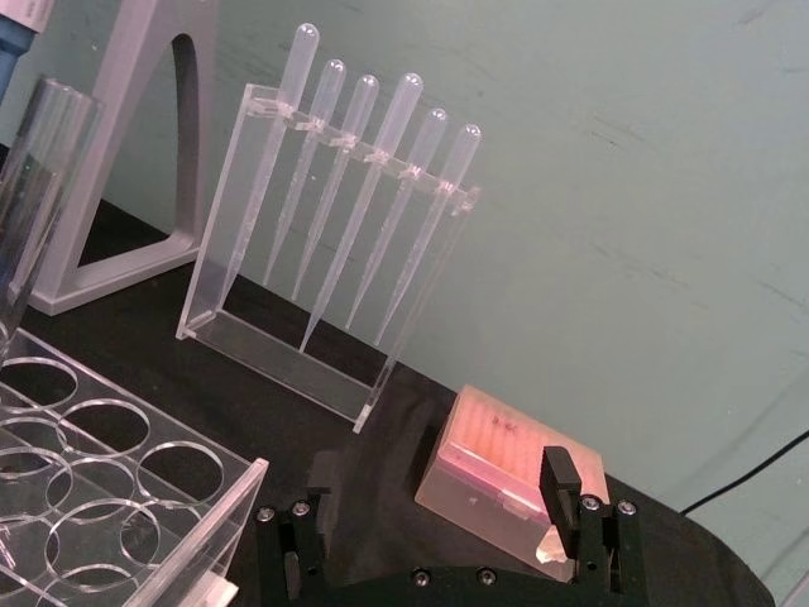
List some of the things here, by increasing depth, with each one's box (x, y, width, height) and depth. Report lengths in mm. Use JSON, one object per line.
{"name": "gray plastic stand", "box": [32, 0, 187, 315], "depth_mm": 293}
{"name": "plastic transfer pipette", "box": [375, 124, 107, 221], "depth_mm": 295}
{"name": "clear plastic tube", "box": [278, 23, 42, 88], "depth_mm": 298}
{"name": "plastic transfer pipette", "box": [219, 24, 101, 281], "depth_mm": 298}
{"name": "plastic transfer pipette", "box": [345, 109, 102, 220], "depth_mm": 300}
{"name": "plastic transfer pipette", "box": [292, 75, 86, 225], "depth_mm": 301}
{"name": "plastic transfer pipette", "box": [300, 73, 123, 279], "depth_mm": 301}
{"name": "plastic transfer pipette", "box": [263, 59, 82, 226], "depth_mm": 304}
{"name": "pink pipette tip box", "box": [416, 386, 193, 194], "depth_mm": 306}

